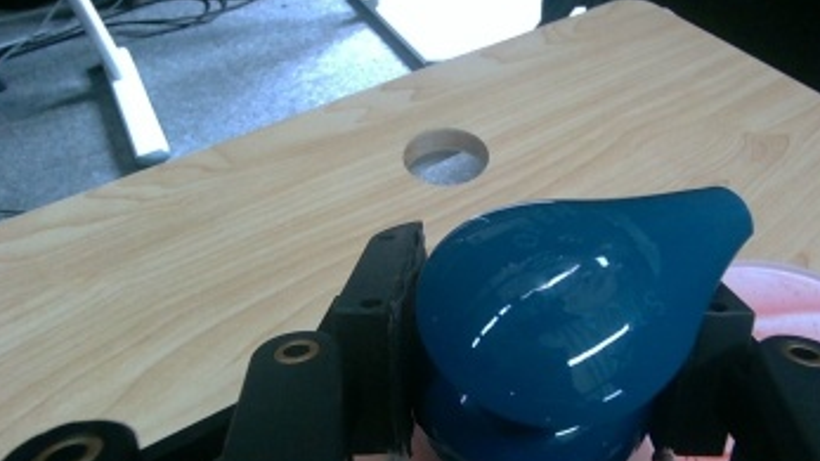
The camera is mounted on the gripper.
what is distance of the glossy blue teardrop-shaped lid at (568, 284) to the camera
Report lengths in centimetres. 7.4 centimetres.
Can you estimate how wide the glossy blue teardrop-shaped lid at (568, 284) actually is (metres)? 0.044 metres.
